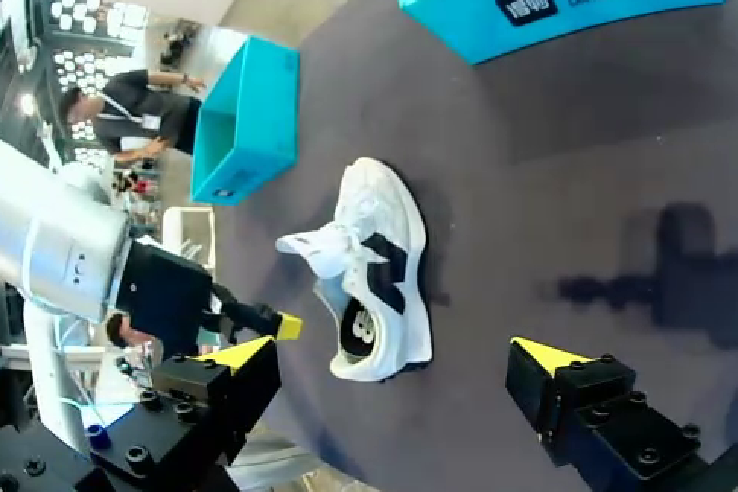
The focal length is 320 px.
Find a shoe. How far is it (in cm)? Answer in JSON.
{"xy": [364, 256], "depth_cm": 36.2}
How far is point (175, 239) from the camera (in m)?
2.00
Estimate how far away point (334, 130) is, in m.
0.55
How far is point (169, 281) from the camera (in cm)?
20.4
